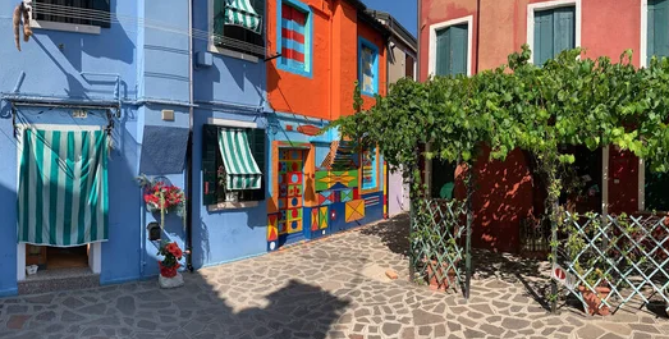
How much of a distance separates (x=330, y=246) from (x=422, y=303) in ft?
14.2

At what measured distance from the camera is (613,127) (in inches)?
203

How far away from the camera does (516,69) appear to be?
230 inches

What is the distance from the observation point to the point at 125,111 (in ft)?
23.3

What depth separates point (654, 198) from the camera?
27.1 ft

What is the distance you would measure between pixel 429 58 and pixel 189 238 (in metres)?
7.19

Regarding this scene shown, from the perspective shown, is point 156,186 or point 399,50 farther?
point 399,50

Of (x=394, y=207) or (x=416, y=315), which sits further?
(x=394, y=207)

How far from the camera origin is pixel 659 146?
16.2 feet

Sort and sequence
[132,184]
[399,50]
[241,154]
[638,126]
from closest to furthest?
[638,126]
[132,184]
[241,154]
[399,50]

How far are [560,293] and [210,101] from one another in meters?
7.30

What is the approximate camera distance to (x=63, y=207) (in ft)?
21.6

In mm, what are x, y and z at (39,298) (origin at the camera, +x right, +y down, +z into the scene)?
(-4836, 2113, 6322)

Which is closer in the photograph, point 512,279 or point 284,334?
point 284,334

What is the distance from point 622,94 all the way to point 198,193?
23.7ft

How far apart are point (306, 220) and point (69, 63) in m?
6.44

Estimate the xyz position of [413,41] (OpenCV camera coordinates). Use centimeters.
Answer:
(328, -531, 1630)

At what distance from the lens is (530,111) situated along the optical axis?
215 inches

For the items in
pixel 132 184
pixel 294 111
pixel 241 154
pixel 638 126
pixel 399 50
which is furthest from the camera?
pixel 399 50

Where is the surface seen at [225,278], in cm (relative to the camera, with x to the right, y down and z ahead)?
(-210, 210, 750)

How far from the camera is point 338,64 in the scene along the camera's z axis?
36.7ft

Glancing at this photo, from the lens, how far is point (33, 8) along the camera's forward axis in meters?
6.38

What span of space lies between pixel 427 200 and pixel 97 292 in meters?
5.91
